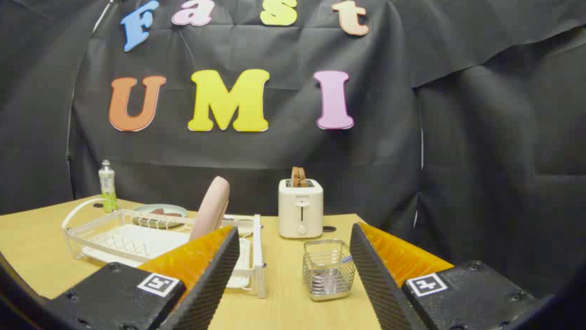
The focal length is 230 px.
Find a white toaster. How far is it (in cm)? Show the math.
Pixel: (300, 208)
Edges: (278, 208), (323, 208)
Size in pixels = 323 − 278 = 45 px
Physical size ≈ 11.6 cm
Depth = focal length × physical size ÷ size in pixels = 230 × 11.6 ÷ 45 = 59.3 cm
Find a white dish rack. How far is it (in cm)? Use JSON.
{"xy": [122, 236], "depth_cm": 38.7}
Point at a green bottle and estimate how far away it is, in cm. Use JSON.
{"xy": [107, 186], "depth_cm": 57.0}
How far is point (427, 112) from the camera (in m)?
0.917
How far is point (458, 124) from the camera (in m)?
0.718
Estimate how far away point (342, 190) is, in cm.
93.5
